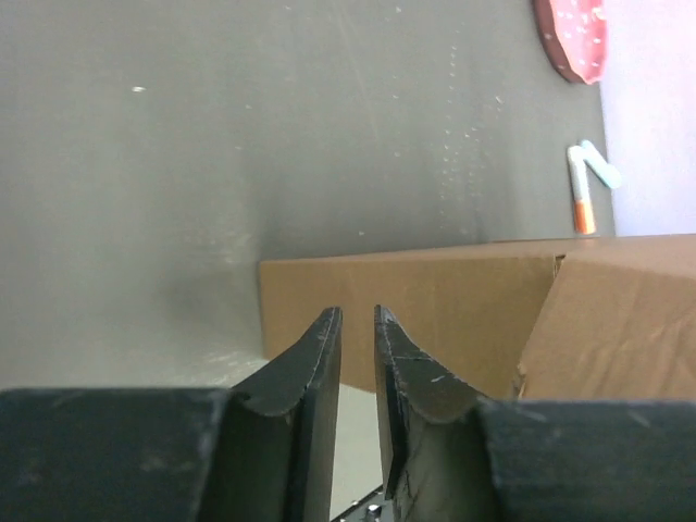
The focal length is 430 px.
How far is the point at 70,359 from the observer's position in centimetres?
19.6

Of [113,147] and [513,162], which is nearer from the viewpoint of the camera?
[113,147]

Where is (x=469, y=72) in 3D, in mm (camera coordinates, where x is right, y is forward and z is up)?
(116, 423, 190)

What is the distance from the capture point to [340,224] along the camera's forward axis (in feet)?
1.004

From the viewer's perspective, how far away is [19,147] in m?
0.186

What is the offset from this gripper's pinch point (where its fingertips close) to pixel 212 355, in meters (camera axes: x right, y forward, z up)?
(-0.081, 0.091, -0.034)

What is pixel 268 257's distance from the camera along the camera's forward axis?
26.6 cm

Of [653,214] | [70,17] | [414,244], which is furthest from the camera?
[653,214]

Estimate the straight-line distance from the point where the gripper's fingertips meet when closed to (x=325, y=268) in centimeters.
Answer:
6.8

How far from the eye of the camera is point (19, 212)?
18.5cm

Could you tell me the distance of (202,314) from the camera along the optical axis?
23.7 cm

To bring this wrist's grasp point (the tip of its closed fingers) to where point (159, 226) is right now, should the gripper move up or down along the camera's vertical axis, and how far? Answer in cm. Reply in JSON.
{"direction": "up", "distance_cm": 3.8}

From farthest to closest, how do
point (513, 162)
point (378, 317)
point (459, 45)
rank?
point (513, 162), point (459, 45), point (378, 317)

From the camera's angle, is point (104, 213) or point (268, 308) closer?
point (104, 213)

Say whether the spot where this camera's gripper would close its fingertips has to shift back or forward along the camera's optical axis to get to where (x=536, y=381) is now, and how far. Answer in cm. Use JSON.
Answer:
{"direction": "back", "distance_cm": 3.5}

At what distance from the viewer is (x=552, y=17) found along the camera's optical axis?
0.506m

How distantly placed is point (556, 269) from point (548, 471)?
0.346 ft

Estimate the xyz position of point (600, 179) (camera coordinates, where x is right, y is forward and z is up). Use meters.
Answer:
(0.376, 0.640, 0.125)

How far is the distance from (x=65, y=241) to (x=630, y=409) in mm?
227

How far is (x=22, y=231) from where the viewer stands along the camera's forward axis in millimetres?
186

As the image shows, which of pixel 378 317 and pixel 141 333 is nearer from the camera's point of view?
pixel 378 317

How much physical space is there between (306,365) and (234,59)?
229 millimetres

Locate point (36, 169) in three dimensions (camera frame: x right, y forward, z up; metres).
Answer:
(-0.144, 0.190, 0.042)

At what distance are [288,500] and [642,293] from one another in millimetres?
97

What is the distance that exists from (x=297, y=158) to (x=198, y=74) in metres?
0.077

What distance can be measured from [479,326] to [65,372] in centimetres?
18.5

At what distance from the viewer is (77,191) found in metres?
0.200
